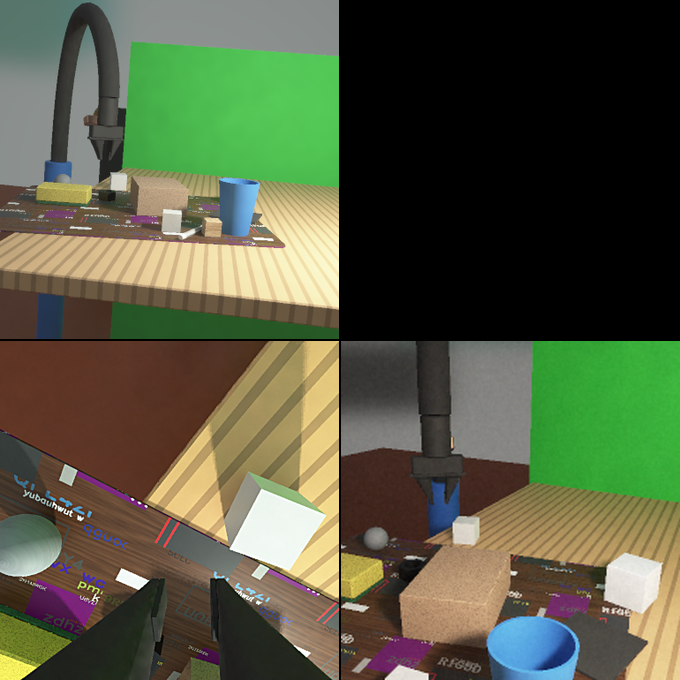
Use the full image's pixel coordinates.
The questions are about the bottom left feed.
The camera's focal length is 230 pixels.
Query: Work out how far left or right the block seen at x=270, y=521 is from the claw. Round it.
Result: 2 inches to the right to line up with the block seen at x=270, y=521.
Query: How big is the sideways gap from the hand to the sponge seen at x=12, y=642, and which way? Round it.
Result: Probably 6 inches to the left.
Query: Teleop check — nudging the hand 3 inches forward, would it still be short of the block seen at x=270, y=521? Answer yes or no.
Result: no
